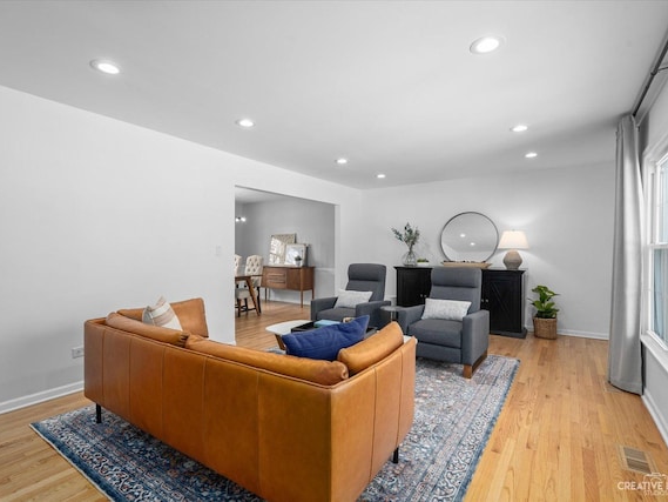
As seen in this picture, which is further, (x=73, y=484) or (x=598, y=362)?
(x=598, y=362)

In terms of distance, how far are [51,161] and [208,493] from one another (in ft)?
9.01

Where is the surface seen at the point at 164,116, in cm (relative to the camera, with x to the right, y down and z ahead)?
(-150, -119, 310)

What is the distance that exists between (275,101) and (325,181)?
10.2 ft

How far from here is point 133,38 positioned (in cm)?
195

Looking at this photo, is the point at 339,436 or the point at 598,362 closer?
the point at 339,436

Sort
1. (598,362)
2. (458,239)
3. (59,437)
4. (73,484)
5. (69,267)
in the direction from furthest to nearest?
1. (458,239)
2. (598,362)
3. (69,267)
4. (59,437)
5. (73,484)

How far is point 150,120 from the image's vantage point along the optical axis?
10.5ft

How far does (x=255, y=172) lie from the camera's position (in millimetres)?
4565

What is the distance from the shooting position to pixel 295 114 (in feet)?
9.99

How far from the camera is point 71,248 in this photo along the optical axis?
2.91 metres

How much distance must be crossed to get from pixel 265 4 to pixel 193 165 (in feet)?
8.19

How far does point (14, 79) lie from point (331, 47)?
226 centimetres

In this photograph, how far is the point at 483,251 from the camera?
552 cm

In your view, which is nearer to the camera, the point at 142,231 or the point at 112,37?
the point at 112,37

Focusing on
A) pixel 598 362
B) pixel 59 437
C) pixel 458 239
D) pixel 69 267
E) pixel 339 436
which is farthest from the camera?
pixel 458 239

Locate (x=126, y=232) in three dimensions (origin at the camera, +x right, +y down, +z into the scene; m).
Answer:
(-1.94, -0.18, 3.27)

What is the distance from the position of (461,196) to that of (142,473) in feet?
17.7

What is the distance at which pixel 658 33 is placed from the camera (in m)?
1.89

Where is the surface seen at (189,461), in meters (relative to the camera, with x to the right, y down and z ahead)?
(-0.82, 1.19, 1.98)

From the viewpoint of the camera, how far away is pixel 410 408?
201 cm

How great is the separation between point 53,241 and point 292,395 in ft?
8.66

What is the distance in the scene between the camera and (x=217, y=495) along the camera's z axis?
67.3 inches
